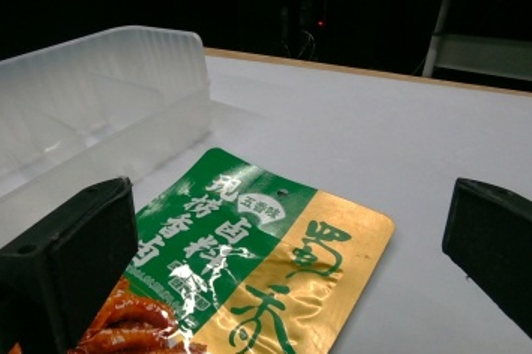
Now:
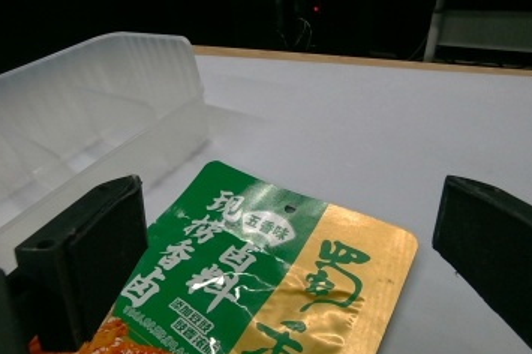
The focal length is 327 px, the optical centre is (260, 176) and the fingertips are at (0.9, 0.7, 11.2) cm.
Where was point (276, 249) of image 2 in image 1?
[267, 226]
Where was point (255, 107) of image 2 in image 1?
[256, 104]
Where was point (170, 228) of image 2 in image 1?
[171, 204]
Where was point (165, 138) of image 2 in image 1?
[171, 124]
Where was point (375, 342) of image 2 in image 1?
[349, 305]
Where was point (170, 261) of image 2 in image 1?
[169, 231]
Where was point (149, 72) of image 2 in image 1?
[159, 64]
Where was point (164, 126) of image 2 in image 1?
[171, 112]
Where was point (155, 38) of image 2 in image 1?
[168, 33]
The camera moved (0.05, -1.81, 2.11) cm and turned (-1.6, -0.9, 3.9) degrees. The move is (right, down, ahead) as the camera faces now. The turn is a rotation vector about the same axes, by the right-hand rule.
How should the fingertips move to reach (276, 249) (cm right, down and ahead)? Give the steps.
In image 1: (267, 226)
Lens distortion: small
Corrected for the turn = (267, 226) rotated by (1.6, 0.9, -3.9) degrees = (275, 216)
Parallax in y = 216 − 249 = -33 px
Pixels from centre = 216 − 176 = 40 px
Depth = (focal length × move down − pixels from centre × move ahead) ÷ parallax = (327 × (-1.81) − 40 × 2.11) ÷ (-33) = (-591.87 − 84.4) ÷ (-33) = -676.27 ÷ (-33) = 20.5 cm
Right of the camera = (x − centre x) × depth ÷ focal length = (276 − 260) × 20.5 ÷ 327 = 1.0 cm
Down from the camera = (y − centre y) × depth ÷ focal length = (249 − 176) × 20.5 ÷ 327 = 4.6 cm
From the fingertips = (right, down, depth) − fingertips = (1.0, 4.6, 20.5) − (0.9, 0.7, 11.2) = (0.1, 3.9, 9.3) cm
Between the fingers? no
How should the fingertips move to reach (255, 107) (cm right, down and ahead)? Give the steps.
In image 1: (256, 104)
Lens distortion: small
Corrected for the turn = (256, 104) rotated by (1.6, 0.9, -3.9) degrees = (256, 95)
Parallax in y = 95 − 107 = -12 px
Pixels from centre = 95 − 176 = -81 px
Depth = (focal length × move down − pixels from centre × move ahead) ÷ parallax = (327 × (-1.81) − (-81) × 2.11) ÷ (-12) = (-591.87 − (-170.91)) ÷ (-12) = -420.96 ÷ (-12) = 35.1 cm
Right of the camera = (x − centre x) × depth ÷ focal length = (255 − 260) × 35.1 ÷ 327 = -0.5 cm
Down from the camera = (y − centre y) × depth ÷ focal length = (107 − 176) × 35.1 ÷ 327 = -7.4 cm
From the fingertips = (right, down, depth) − fingertips = (-0.5, -7.4, 35.1) − (0.9, 0.7, 11.2) = (-1.4, -8.1, 23.9) cm
Between the fingers? no
